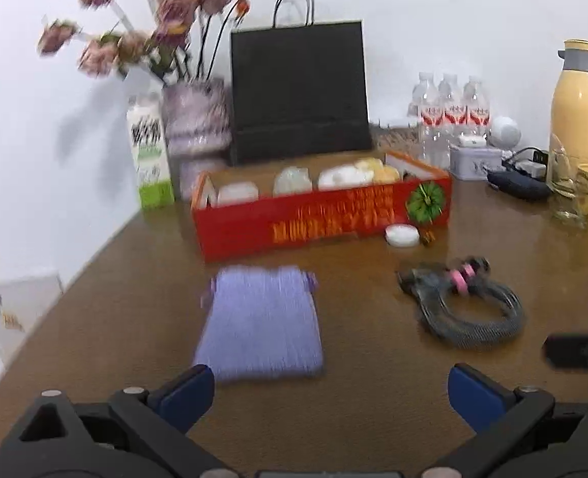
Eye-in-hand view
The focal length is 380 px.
Query: What is the depth value of the spot at pixel 148,310?
Result: 0.357 m
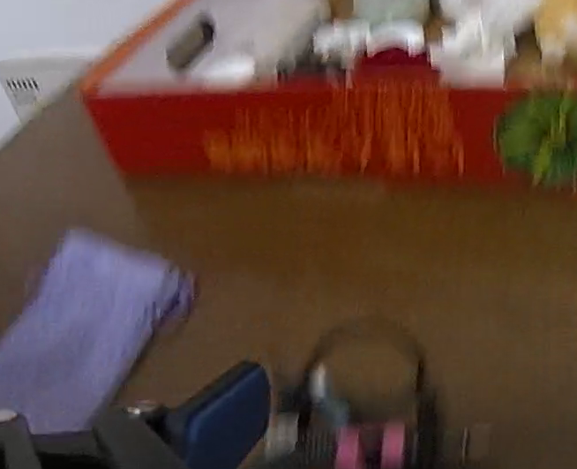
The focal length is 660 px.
Query: What is the depth value of the spot at pixel 217,283?
Result: 0.334 m
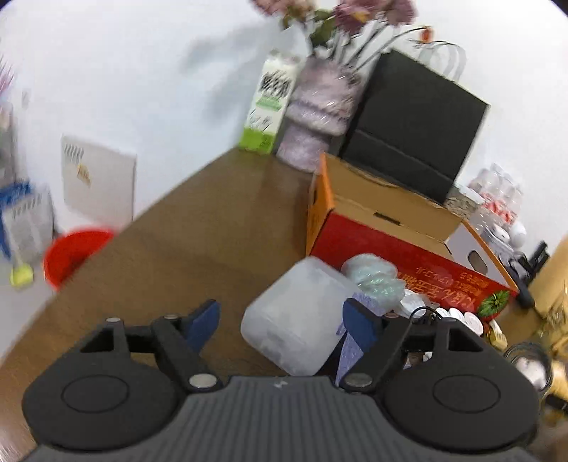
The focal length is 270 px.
Query: What is the depth value of the spot at pixel 86,62?
Result: 0.554 m
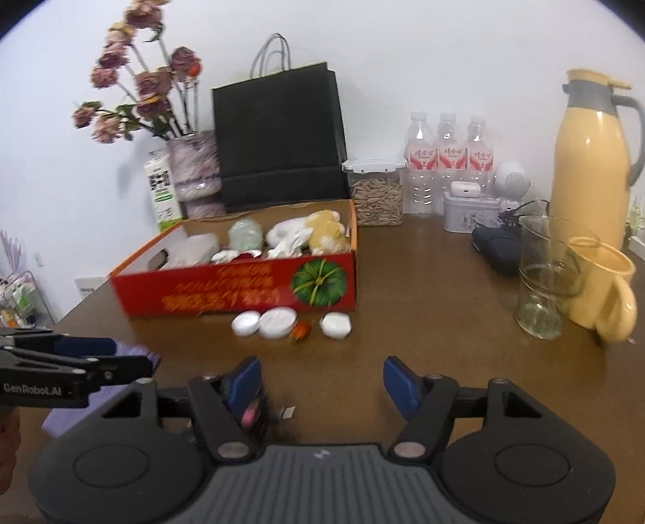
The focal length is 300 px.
Query: What is the depth value of the spot at pixel 531,143?
Result: 0.475 m
